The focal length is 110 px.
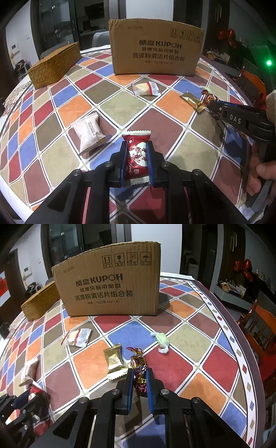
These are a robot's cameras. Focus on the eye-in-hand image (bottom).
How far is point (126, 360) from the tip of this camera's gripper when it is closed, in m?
0.034

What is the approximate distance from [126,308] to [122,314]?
1.8 centimetres

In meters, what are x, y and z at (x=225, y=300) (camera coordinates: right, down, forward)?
(1.713, -0.843, 1.470)

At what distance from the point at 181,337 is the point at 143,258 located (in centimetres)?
14.8

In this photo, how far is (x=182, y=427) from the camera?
1.60 inches

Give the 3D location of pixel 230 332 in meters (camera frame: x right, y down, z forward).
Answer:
(0.214, -0.023, 0.183)

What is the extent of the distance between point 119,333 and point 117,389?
0.129 metres

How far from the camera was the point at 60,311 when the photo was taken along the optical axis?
0.277 meters

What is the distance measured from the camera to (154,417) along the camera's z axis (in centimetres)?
10.1

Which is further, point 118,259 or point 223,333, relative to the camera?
point 223,333

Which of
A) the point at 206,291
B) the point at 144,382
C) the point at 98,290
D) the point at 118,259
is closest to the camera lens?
the point at 144,382

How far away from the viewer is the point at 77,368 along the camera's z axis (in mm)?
145

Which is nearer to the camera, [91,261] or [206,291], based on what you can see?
[91,261]

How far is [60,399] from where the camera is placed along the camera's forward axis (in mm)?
109

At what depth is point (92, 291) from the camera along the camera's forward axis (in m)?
0.179

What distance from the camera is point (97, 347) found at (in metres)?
0.172

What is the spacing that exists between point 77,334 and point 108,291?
100 millimetres

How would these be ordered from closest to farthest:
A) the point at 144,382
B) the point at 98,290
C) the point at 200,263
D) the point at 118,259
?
the point at 144,382
the point at 118,259
the point at 98,290
the point at 200,263

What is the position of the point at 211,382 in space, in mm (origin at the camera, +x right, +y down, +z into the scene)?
(104, 58, 121)

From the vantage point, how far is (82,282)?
162 millimetres

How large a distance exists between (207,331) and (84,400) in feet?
0.755

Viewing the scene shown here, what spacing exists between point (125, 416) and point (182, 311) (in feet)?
0.788

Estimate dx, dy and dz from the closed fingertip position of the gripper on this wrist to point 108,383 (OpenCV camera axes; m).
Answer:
(-0.042, 0.018, 0.002)

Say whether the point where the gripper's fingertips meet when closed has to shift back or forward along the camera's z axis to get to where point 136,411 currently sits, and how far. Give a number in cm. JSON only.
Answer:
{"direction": "back", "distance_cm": 2.2}

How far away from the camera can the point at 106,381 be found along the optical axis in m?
0.134

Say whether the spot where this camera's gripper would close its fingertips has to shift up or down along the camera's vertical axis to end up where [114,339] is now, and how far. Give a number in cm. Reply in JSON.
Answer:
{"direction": "up", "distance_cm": 4.2}

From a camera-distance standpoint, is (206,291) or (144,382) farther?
(206,291)
